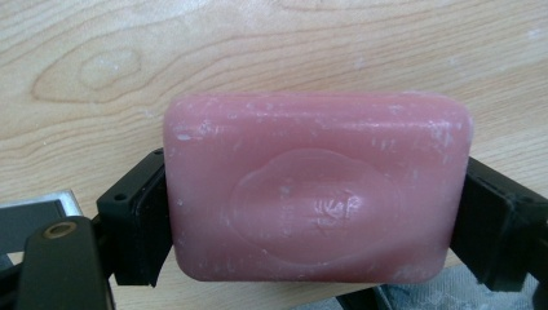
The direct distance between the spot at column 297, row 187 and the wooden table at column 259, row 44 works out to 0.060 meters.
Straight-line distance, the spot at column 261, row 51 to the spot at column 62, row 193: 0.101 meters.
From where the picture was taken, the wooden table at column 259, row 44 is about 0.102 meters away.
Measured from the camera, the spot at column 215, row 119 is 0.062 meters away.
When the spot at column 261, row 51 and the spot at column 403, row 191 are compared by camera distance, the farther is the spot at column 261, row 51.
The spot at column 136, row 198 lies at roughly 0.067 meters from the camera.
